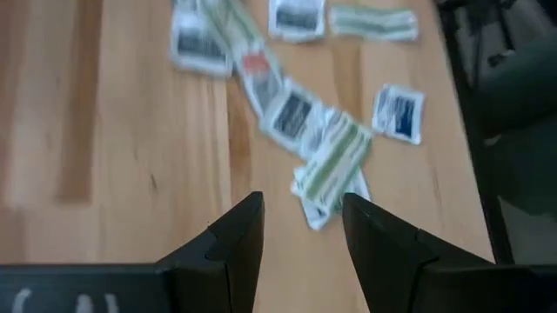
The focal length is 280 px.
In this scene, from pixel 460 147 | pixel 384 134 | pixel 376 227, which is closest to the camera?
pixel 376 227

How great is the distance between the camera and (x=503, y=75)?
0.893 ft

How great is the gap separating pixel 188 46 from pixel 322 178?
0.14 metres

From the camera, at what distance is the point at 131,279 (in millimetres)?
33

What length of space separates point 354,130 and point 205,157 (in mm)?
122

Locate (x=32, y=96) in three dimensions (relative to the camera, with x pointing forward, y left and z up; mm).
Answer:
(174, 154, 39)

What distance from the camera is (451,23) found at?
29.2cm

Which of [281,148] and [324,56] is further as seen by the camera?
[324,56]

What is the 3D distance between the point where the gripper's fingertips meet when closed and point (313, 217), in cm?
10.1

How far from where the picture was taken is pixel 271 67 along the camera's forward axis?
22.3cm

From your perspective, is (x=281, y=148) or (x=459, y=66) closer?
(x=281, y=148)

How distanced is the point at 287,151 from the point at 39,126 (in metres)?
0.16

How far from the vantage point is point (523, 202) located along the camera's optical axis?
270 millimetres

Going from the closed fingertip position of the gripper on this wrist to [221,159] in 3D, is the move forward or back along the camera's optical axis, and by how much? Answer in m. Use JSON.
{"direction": "forward", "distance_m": 0.089}

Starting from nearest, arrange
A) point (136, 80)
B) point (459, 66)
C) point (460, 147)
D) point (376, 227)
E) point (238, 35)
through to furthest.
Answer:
1. point (376, 227)
2. point (136, 80)
3. point (238, 35)
4. point (460, 147)
5. point (459, 66)

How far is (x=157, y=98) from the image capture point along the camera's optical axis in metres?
0.20

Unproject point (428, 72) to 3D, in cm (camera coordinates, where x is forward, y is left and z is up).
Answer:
(27.5, -14.6, 8.5)

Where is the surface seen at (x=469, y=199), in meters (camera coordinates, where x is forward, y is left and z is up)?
(0.254, -0.172, -0.037)

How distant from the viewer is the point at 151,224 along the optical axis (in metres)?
0.18

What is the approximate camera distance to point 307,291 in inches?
7.67

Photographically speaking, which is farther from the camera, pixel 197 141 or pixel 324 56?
pixel 324 56

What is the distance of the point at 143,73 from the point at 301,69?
0.395 ft

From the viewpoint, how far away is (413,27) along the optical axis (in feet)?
0.91

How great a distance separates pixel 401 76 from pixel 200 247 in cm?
25.9

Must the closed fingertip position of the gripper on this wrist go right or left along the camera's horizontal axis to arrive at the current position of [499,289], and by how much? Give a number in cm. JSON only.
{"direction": "right", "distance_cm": 2.1}

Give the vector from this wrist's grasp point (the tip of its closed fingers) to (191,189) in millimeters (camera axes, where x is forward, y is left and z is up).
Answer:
(79, 70, -1)

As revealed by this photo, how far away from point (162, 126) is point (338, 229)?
14.6cm
